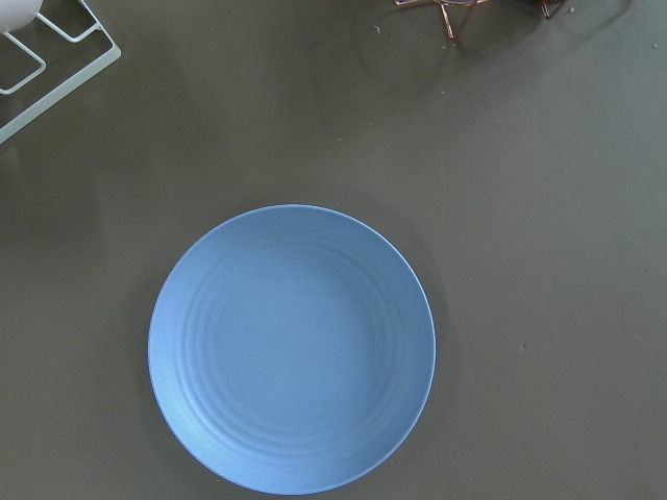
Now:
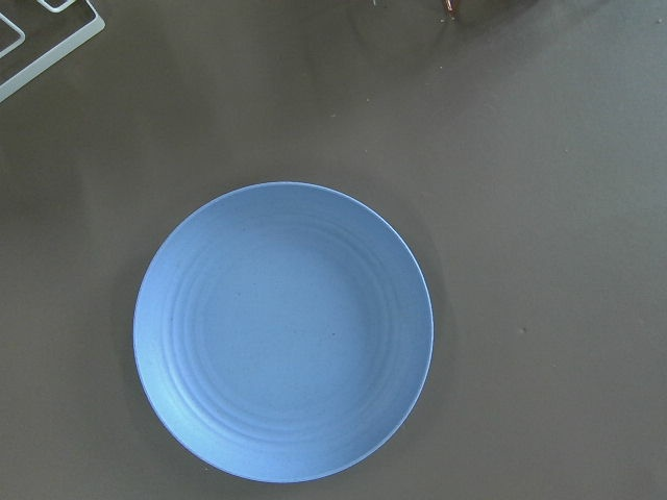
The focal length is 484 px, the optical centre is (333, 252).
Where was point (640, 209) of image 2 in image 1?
[637, 229]
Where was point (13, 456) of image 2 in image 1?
[32, 467]
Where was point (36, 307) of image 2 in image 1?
[56, 324]
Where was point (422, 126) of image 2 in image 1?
[425, 149]
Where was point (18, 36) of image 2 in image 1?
[39, 65]
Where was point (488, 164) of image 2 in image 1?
[488, 185]
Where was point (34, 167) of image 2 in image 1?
[54, 190]
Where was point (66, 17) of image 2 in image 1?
[84, 46]
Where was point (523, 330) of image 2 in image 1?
[523, 347]
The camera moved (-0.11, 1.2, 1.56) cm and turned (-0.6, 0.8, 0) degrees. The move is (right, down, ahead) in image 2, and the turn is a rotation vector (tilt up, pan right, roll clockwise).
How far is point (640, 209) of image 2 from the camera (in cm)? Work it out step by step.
Same point in image 1: (637, 229)
Lens distortion: small
With the camera's turn undone = (637, 229) rotated by (0.6, -0.8, 0) degrees = (628, 224)
Parallax in y = 224 - 209 = 15 px
Pixels from centre = 224 - 252 = -28 px
Depth = (focal length * move down - pixels from centre * move ahead) / parallax = (484 * 1.2 - (-28) * 1.56) / 15 = (580.8 - (-43.68)) / 15 = 624.48 / 15 = 41.6 cm
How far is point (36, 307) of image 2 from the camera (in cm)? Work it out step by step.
Same point in image 1: (56, 324)
Lens distortion: small
With the camera's turn undone = (56, 324) rotated by (0.6, -0.8, 0) degrees = (47, 319)
Parallax in y = 319 - 307 = 12 px
Pixels from centre = 319 - 252 = 67 px
Depth = (focal length * move down - pixels from centre * move ahead) / parallax = (484 * 1.2 - 67 * 1.56) / 12 = (580.8 - 104.52) / 12 = 476.28 / 12 = 39.7 cm
